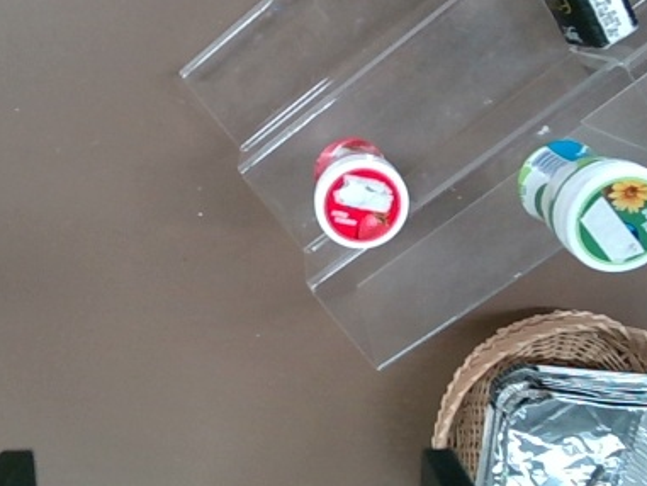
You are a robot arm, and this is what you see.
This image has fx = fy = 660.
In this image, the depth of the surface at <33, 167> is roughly 540 mm.
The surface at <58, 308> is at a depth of 582 mm.
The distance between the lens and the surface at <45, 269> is 570 mm.
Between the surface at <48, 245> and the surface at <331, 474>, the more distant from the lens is the surface at <331, 474>.
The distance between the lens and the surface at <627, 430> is 559 mm.
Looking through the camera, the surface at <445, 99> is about 535 mm away.
